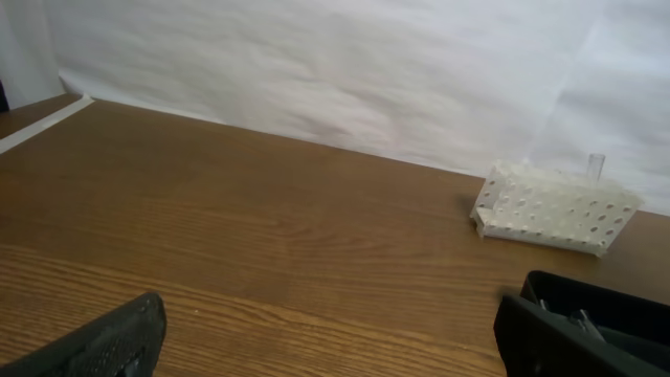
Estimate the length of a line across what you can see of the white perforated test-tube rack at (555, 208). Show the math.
Real span: about 10.0 cm
Edges: (550, 245), (562, 173)
Span in the image = sqrt((562 - 550)^2 + (245 - 173)^2) = 73 px
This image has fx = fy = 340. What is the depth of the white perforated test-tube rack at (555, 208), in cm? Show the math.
Depth = focal length * real span / span in the image = 340 * 10.0 / 73 = 46.6 cm
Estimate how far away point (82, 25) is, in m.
0.60
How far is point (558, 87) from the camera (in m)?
0.54
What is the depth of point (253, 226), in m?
0.40
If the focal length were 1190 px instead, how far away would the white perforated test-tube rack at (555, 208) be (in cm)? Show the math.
Depth = focal length * real span / span in the image = 1190 * 10.0 / 73 = 163.0 cm
